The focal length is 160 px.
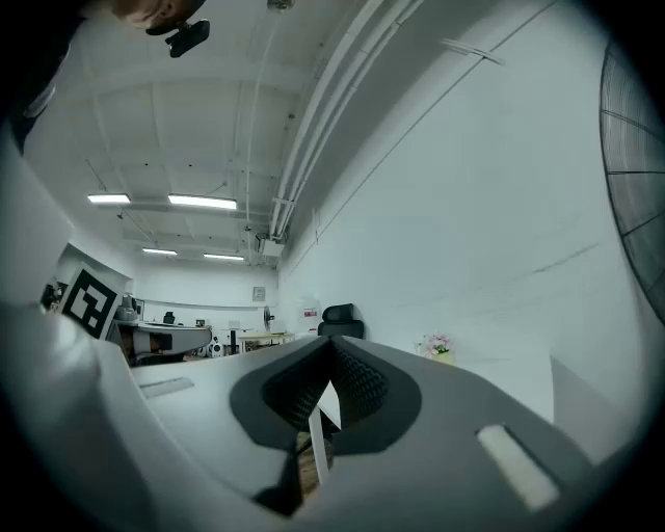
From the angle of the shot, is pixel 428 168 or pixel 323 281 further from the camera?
pixel 323 281

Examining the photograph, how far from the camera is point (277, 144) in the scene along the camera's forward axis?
7.140ft

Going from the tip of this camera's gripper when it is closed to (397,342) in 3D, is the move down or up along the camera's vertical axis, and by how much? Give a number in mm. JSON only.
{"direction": "down", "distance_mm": 464}

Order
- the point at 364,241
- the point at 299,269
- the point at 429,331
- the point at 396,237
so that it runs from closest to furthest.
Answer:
1. the point at 429,331
2. the point at 396,237
3. the point at 364,241
4. the point at 299,269

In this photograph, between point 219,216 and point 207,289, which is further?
point 207,289

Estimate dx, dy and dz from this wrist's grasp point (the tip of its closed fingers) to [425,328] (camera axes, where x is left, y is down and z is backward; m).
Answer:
(-0.504, 0.312, -0.623)

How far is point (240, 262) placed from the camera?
5257 millimetres

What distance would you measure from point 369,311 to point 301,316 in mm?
1046

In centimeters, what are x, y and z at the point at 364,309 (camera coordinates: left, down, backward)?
(-25.4, 38.9, -121.4)

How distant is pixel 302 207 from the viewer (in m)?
3.109

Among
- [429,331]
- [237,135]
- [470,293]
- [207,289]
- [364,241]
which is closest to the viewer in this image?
[470,293]

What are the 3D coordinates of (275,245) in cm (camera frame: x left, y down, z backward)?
(139.6, -37.0, -372.9)

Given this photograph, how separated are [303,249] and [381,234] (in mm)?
1943

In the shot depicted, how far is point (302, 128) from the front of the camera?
124.5cm

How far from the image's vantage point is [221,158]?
208.5 cm

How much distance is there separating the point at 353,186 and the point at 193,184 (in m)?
3.245

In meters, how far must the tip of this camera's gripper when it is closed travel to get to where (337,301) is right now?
1.558

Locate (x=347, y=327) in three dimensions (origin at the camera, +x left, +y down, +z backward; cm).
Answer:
(-12.5, 56.0, -124.3)

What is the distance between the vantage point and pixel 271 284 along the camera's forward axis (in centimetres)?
566.5

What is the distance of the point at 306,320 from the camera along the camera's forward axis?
189.2cm

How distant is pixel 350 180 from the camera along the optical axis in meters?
1.520

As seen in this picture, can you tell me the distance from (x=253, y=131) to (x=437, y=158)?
8.557ft

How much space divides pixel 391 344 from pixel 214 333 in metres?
5.903

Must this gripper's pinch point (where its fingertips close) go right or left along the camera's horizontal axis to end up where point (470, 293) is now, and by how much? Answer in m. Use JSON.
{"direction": "right", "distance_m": 0.612}

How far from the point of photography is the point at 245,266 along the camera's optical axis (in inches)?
213.17

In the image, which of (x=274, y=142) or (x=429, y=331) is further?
(x=274, y=142)

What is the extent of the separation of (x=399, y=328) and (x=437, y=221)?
2.173 ft
